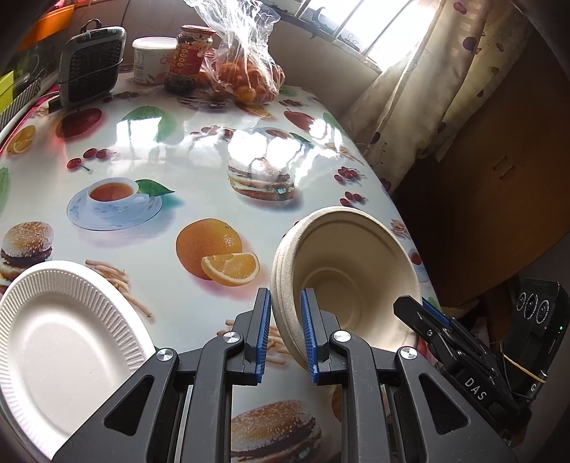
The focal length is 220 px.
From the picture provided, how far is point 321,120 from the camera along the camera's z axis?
18.39 inches

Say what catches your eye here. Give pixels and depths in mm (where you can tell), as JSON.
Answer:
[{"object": "glossy fruit-print cloth", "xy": [149, 256], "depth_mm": 165}, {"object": "red-labelled jar", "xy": [193, 50]}, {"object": "white ribbed paper plate", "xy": [63, 338]}, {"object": "small grey heater", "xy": [90, 66]}, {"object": "white tub", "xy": [151, 61]}, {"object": "curtain", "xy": [435, 86], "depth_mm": 385}]

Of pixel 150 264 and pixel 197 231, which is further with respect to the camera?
pixel 197 231

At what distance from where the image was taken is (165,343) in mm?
138

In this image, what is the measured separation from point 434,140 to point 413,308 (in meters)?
0.959

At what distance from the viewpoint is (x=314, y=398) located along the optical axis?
164 mm

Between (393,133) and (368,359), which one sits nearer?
(368,359)

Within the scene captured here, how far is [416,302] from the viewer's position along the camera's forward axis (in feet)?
0.471

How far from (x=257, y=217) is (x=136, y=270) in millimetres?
139

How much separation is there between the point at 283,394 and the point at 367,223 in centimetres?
16.4

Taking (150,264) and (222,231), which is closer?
(150,264)

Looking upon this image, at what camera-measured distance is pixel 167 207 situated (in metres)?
0.196

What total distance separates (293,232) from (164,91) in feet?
1.250

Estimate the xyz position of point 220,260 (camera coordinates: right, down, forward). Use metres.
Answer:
(-0.058, 0.020, 0.197)

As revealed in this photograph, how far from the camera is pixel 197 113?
29.3cm

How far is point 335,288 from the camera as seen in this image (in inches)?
7.40

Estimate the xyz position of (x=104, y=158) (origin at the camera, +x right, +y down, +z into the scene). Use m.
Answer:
(-0.211, -0.095, 0.181)

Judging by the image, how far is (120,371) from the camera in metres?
0.098
